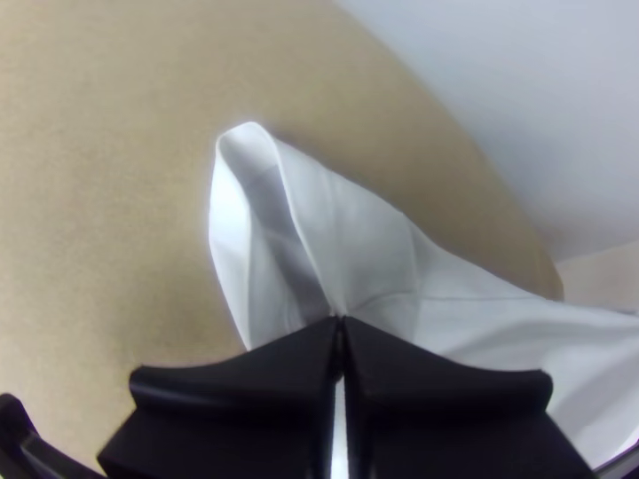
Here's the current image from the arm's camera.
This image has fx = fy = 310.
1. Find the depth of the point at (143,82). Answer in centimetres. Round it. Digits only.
12
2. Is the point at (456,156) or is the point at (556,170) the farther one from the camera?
point at (556,170)
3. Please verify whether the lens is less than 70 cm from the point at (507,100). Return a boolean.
true
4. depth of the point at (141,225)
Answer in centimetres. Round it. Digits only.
11
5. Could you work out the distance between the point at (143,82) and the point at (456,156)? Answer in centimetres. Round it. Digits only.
31
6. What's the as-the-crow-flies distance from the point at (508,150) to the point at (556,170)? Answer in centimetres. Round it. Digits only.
16
